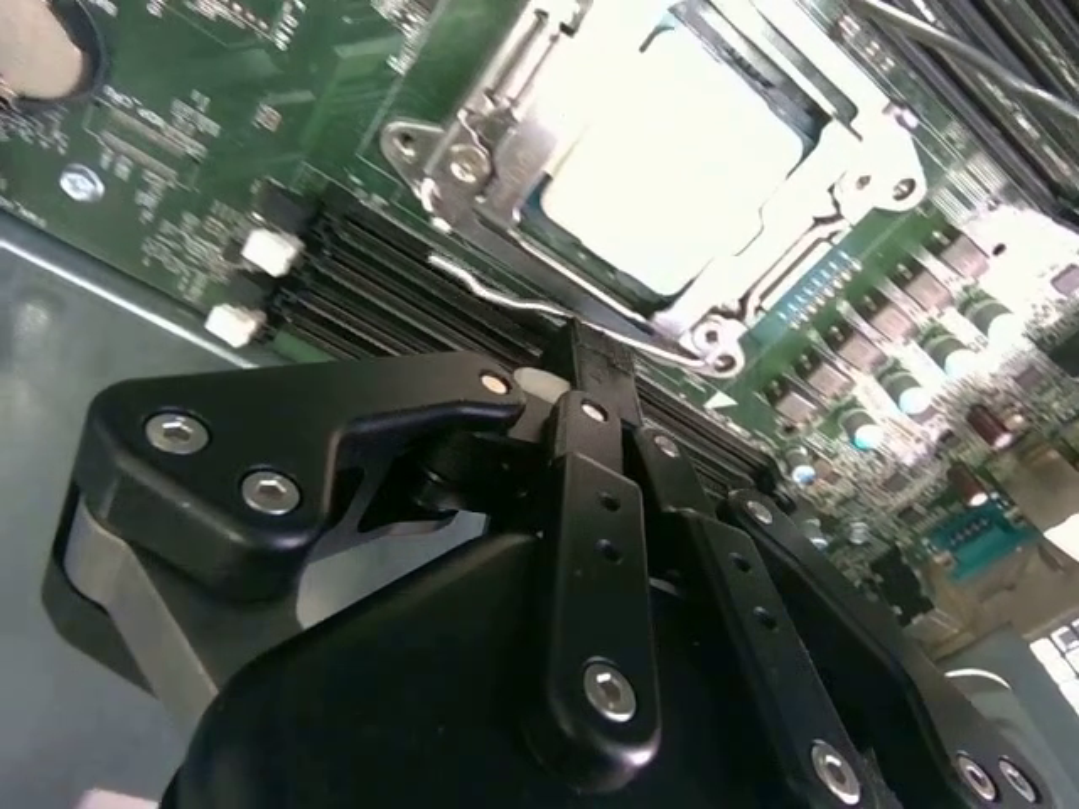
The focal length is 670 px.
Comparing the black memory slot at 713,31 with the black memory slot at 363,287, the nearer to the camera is the black memory slot at 713,31.
